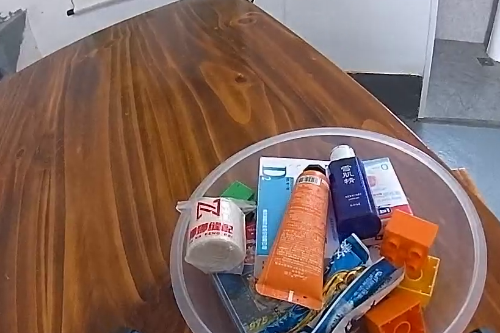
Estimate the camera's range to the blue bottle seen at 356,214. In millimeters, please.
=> Maybe 234 mm.
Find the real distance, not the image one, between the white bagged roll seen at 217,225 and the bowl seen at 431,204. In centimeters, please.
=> Roughly 17.1 cm.
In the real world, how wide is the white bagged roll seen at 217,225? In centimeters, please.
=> I'd put it at 3.8 cm.
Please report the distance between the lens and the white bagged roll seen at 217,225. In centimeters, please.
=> Around 23.5 cm.
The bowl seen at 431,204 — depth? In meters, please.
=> I'd estimate 0.296 m.
